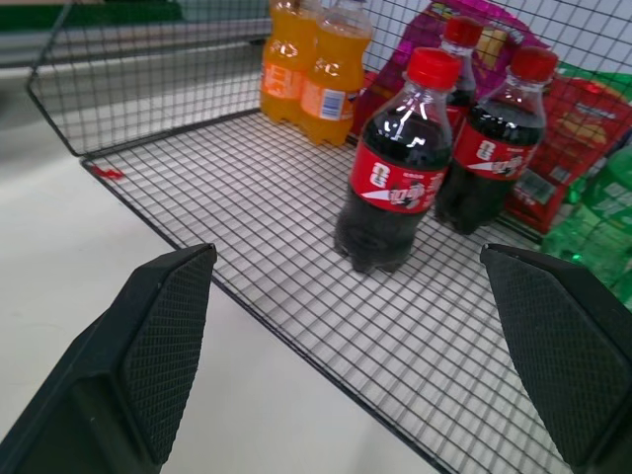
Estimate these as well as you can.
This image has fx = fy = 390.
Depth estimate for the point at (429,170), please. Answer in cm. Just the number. 24
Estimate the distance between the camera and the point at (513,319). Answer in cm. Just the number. 9
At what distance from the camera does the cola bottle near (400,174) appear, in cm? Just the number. 24
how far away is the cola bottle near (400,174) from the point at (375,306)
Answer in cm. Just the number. 10
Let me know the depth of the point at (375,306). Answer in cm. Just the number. 28
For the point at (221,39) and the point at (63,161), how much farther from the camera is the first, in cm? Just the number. 18
